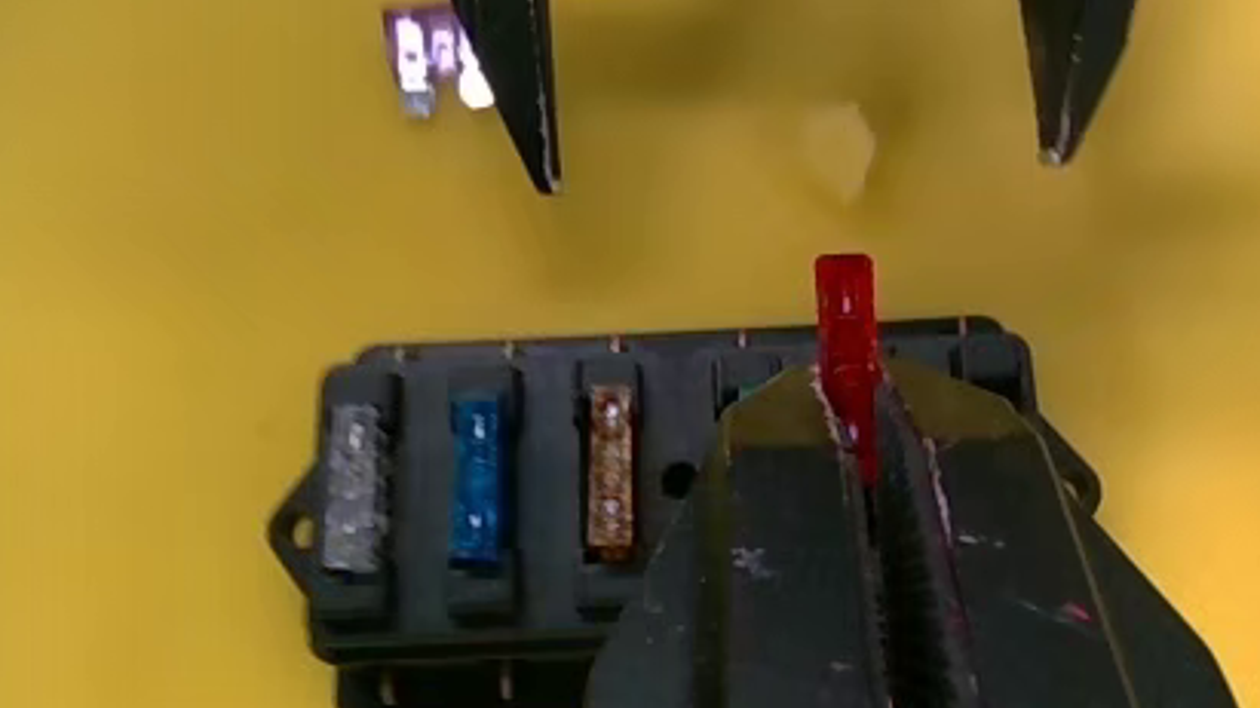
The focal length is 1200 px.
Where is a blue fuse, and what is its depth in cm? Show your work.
Pixel: (479, 516)
Endpoints: (479, 571), (482, 393)
Apparent span = sqrt((482 - 479)^2 + (571 - 393)^2) = 178 px
Real span: about 2.2 cm
Depth = focal length * real span / apparent span = 1200 * 2.2 / 178 = 14.8 cm
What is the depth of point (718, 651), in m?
0.064
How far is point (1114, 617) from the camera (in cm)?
6.8
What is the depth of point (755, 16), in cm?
20.0
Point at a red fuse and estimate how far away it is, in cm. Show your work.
Pixel: (608, 473)
Endpoints: (611, 387), (611, 562)
Apparent span = 562 - 387 = 175 px
Real span: about 2.2 cm
Depth = focal length * real span / apparent span = 1200 * 2.2 / 175 = 15.1 cm
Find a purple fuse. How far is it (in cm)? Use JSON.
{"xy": [430, 56], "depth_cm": 19.3}
